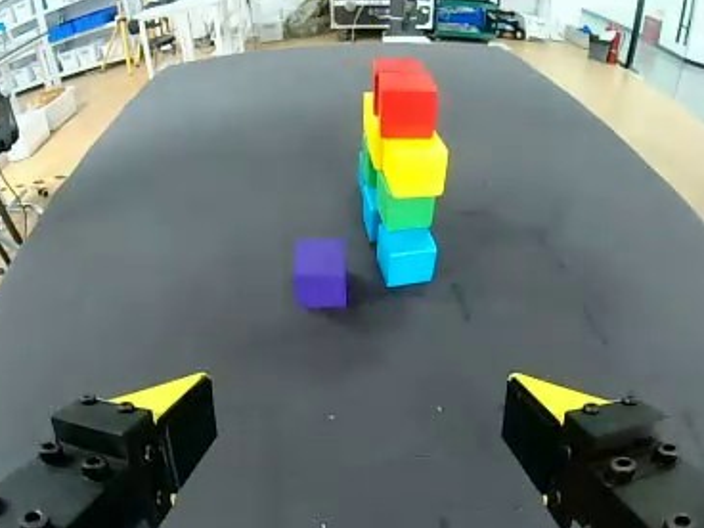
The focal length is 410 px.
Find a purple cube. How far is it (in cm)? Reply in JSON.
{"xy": [320, 261], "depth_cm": 23.2}
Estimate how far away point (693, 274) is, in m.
0.26
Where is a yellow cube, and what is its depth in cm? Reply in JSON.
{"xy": [414, 165], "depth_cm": 21.7}
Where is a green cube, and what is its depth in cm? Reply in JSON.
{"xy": [402, 213], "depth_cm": 24.1}
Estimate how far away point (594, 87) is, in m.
2.90
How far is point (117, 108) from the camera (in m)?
2.47
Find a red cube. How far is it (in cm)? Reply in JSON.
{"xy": [406, 94], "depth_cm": 20.5}
